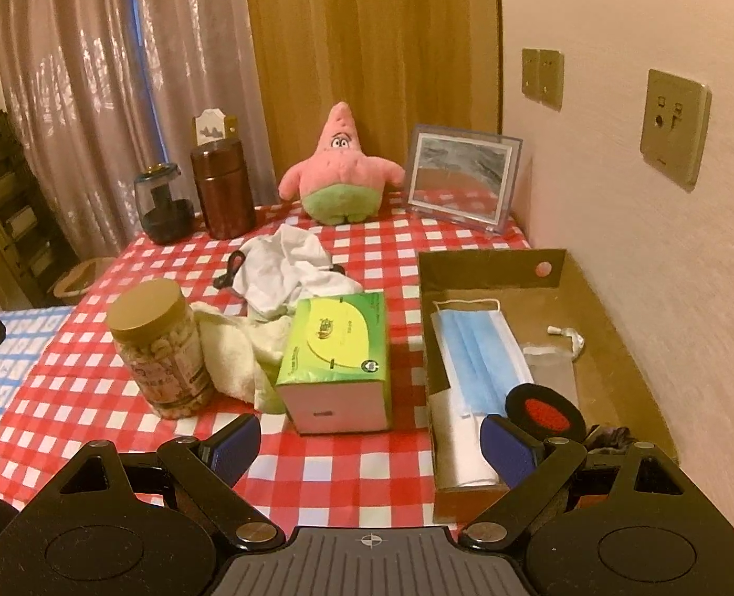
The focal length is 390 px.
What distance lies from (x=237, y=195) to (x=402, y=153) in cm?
36.0

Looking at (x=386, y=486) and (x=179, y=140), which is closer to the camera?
(x=386, y=486)

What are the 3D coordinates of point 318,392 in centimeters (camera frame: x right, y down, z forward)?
(-4.2, 8.2, 33.4)

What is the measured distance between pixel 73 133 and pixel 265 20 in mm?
1604

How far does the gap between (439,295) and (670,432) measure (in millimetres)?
348

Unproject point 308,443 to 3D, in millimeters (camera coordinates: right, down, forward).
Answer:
(-58, 143, 368)

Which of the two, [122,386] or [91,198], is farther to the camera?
[91,198]

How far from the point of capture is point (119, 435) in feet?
1.27

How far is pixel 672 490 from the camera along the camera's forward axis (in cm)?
6.2

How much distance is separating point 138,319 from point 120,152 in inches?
69.26

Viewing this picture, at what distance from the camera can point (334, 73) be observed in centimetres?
71.3

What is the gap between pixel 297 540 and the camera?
5.5 cm

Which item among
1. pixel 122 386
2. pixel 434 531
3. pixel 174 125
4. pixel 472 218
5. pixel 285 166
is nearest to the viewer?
pixel 434 531

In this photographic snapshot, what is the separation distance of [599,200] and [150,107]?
73.05 inches

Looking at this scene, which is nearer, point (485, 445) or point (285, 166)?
point (485, 445)

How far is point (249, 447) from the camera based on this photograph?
12.1 centimetres

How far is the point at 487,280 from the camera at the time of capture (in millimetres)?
531

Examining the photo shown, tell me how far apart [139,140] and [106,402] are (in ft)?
5.19

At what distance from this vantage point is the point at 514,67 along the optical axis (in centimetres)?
61.5

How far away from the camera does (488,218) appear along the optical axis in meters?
0.67

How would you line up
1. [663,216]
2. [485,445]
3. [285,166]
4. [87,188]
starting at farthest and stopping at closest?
[87,188] → [285,166] → [663,216] → [485,445]

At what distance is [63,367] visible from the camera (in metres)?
0.49

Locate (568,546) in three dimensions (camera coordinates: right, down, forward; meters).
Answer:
(0.034, 0.041, 0.049)
